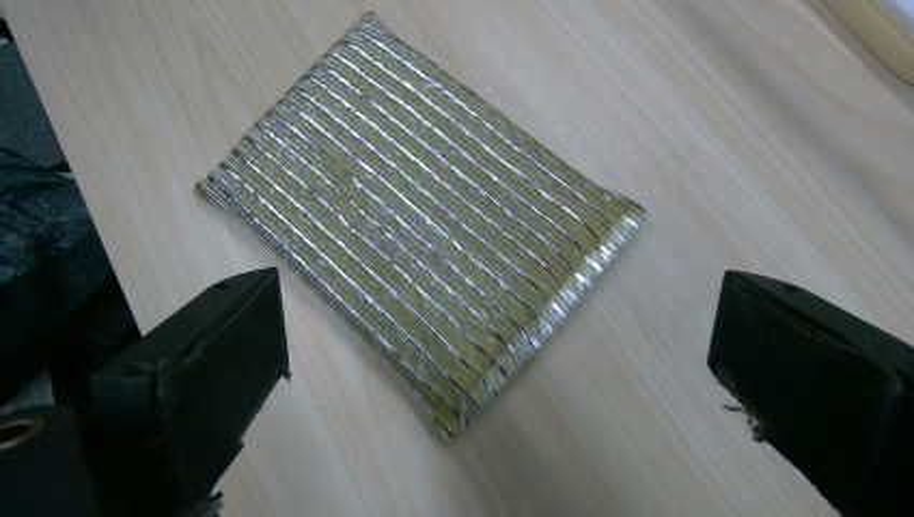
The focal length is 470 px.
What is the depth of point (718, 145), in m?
0.165
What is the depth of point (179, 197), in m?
0.175
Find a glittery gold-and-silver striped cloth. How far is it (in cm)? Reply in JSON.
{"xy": [432, 220], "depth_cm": 15.0}
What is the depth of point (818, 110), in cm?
16.6
